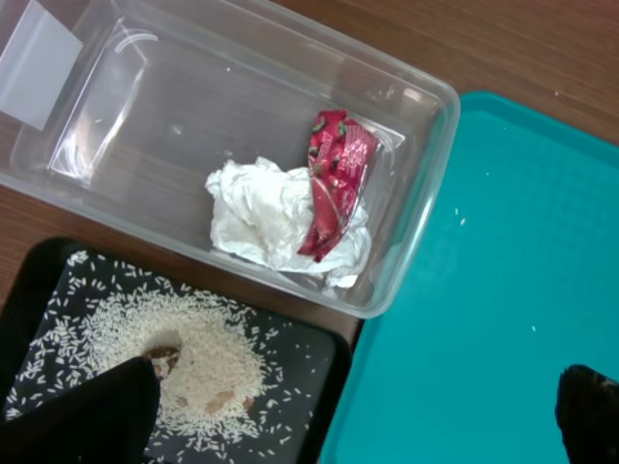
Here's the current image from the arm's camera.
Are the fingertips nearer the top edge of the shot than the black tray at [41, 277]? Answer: no
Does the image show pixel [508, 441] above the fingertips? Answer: no
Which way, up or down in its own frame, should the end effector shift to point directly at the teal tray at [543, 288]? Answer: down
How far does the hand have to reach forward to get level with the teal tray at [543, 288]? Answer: approximately 28.2 cm
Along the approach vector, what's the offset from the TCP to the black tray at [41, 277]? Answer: approximately 22.7 cm
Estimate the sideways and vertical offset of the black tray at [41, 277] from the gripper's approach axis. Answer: left by 26.9 cm and down by 11.6 cm
